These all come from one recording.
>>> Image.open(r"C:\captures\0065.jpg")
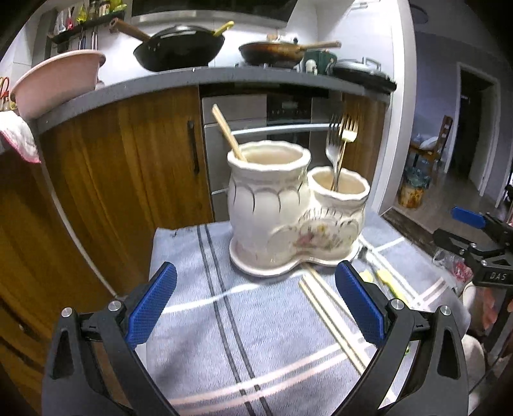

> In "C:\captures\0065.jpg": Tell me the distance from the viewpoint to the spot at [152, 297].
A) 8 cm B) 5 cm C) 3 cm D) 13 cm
A
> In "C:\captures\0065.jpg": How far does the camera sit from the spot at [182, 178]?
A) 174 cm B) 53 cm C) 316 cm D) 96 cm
B
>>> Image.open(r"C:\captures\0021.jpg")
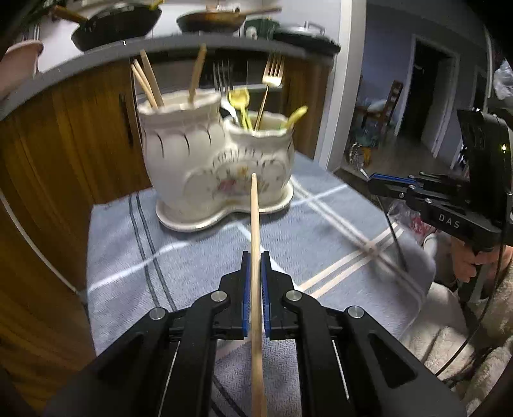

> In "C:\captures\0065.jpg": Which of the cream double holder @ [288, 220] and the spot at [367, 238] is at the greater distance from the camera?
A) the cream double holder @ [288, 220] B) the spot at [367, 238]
B
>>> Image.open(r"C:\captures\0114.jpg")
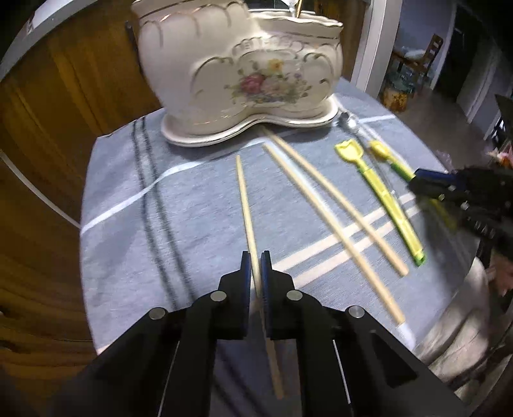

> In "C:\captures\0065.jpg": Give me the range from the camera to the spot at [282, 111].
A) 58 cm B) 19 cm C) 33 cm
A
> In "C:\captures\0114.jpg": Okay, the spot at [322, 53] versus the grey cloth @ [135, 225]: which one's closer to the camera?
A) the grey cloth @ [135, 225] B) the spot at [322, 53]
B
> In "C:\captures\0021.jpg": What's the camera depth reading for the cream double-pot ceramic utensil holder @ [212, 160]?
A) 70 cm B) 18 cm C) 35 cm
B
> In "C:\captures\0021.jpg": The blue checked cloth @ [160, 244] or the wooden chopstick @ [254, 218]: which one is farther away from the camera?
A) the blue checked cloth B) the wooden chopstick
A
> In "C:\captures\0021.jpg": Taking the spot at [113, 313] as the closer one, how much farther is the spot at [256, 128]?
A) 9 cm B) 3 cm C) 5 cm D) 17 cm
A
